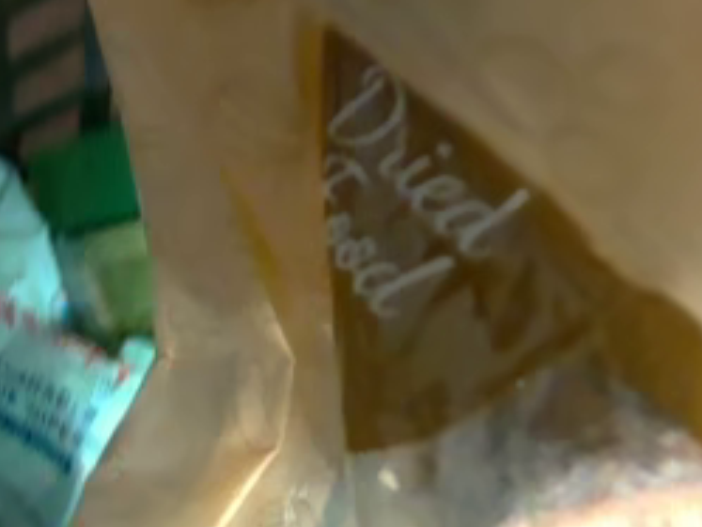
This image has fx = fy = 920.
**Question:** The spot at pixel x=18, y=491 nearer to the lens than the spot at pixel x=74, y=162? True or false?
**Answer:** true

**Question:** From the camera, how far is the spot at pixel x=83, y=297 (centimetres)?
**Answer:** 24.5 centimeters

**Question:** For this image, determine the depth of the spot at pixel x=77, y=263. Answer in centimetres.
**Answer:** 25.0 centimeters

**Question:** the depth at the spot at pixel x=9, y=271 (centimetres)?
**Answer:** 24.6 centimeters

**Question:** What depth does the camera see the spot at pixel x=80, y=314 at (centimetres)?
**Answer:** 24.3 centimeters

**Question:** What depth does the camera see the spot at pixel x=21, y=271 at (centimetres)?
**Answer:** 24.6 centimeters

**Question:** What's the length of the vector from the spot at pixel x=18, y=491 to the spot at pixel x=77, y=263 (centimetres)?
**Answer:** 6.6 centimeters

